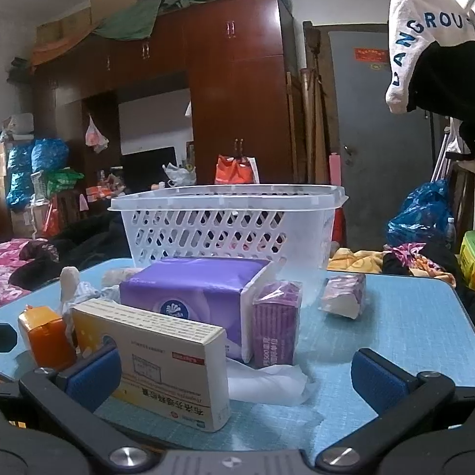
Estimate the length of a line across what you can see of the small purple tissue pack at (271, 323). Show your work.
Actual size ~ 3.6 cm
Edges: (252, 323), (298, 325)
Apparent size = sqrt((298 - 252)**2 + (325 - 323)**2) = 46 px
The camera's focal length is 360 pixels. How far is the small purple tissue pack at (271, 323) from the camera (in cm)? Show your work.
Depth = focal length * actual size / apparent size = 360 * 3.6 / 46 = 28.2 cm
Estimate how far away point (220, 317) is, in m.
0.285
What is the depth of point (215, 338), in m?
0.206
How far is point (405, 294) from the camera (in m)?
0.434
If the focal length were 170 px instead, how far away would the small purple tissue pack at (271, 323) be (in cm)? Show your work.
Depth = focal length * actual size / apparent size = 170 * 3.6 / 46 = 13.3 cm
